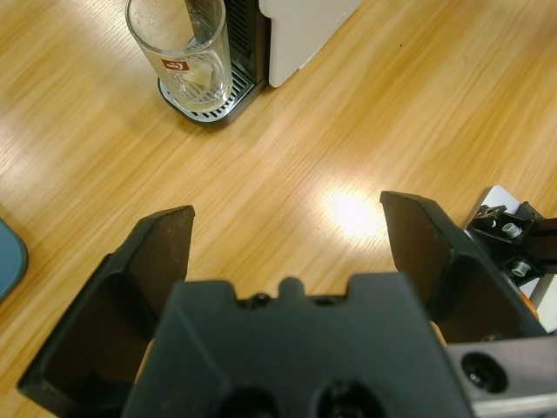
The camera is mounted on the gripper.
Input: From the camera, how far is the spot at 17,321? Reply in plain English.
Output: The estimated depth of the spot at 17,321 from the camera is 24.4 centimetres.
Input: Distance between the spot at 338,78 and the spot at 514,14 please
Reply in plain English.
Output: The 3D distance between the spot at 338,78 and the spot at 514,14 comes to 31.0 centimetres.
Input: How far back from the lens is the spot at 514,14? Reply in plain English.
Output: The spot at 514,14 appears at a camera distance of 36.1 centimetres.
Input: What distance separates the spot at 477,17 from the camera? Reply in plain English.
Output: The picture puts the spot at 477,17 at a depth of 35.1 centimetres.
